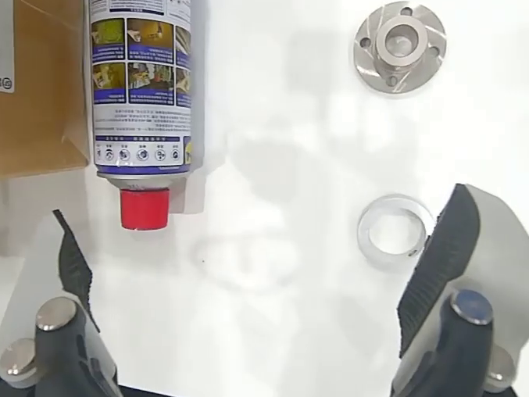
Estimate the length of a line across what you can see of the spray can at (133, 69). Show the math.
Physical span ≈ 6.1 cm
Opposite edges: (91, 70), (190, 68)
Span in the image = √((190 − 91)² + (70 − 68)²) = 99 px
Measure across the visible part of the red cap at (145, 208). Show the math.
Physical span ≈ 3.2 cm
Opposite edges: (121, 210), (168, 208)
Span in the image = √((168 − 121)² + (210 − 208)²) = 47 px
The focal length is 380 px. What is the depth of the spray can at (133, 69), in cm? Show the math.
Depth = focal length × physical span ÷ span in the image = 380 × 6.1 ÷ 99 = 23.4 cm
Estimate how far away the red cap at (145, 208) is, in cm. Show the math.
Depth = focal length × physical span ÷ span in the image = 380 × 3.2 ÷ 47 = 25.9 cm
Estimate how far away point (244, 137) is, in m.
0.284
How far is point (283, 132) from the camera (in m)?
0.276
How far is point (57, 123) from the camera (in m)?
0.284
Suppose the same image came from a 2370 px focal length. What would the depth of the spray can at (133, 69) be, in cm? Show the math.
Depth = focal length × physical span ÷ span in the image = 2370 × 6.1 ÷ 99 = 146.0 cm
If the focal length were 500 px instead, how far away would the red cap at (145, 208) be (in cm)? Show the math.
Depth = focal length × physical span ÷ span in the image = 500 × 3.2 ÷ 47 = 34.0 cm
